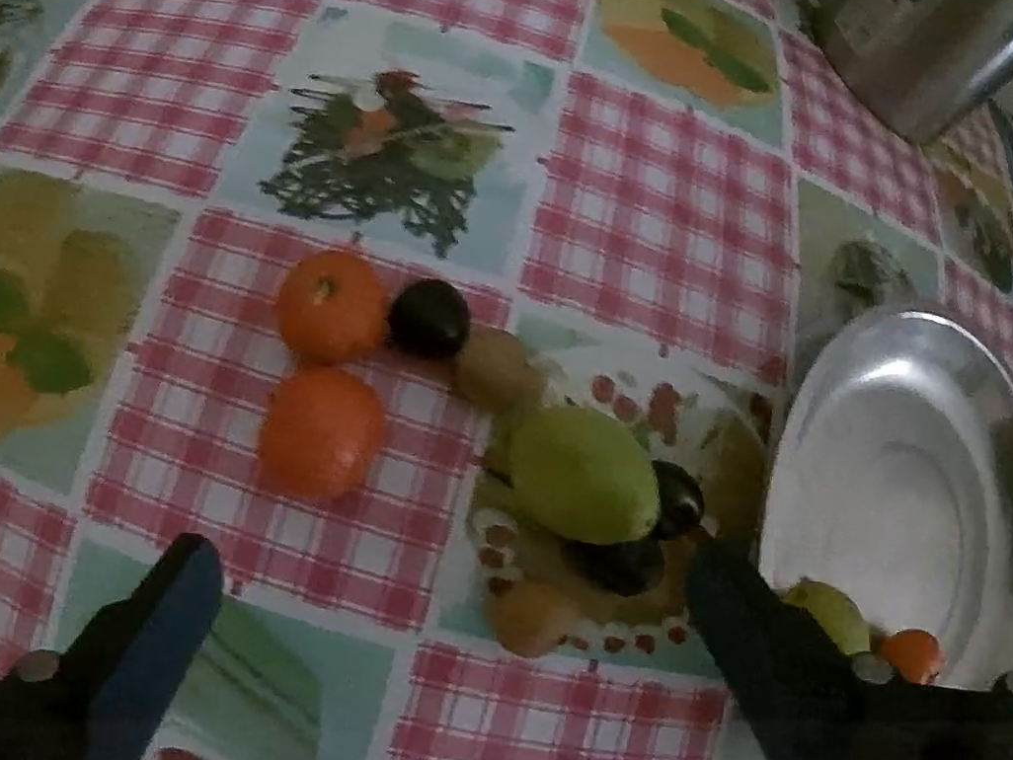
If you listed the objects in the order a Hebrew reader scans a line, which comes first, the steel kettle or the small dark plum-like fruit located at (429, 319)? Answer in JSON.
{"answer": "the steel kettle"}
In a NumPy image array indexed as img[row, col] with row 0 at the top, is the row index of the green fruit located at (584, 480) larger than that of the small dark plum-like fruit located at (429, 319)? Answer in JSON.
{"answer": "yes"}
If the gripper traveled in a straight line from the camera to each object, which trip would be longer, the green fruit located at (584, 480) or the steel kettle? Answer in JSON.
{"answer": "the steel kettle"}
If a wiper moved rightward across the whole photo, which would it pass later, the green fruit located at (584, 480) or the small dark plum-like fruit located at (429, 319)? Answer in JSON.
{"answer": "the green fruit"}
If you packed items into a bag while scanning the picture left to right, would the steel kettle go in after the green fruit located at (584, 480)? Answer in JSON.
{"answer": "yes"}
